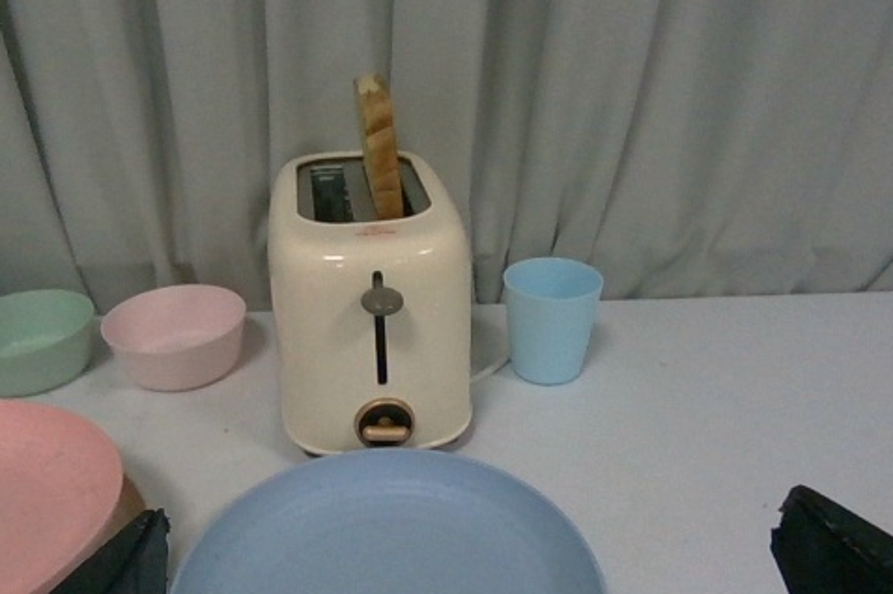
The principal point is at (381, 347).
Prompt: What is the 3D position of the cream toaster relative to the camera, given as x, y, z in m with axes x right, y down, z forward?
Response: -0.008, -0.011, 0.452

Prompt: Along the camera axes (x right, y down, z forward), how far is the blue cup from the camera in each direction? Give signed values in m.
Response: 0.129, -0.022, 0.564

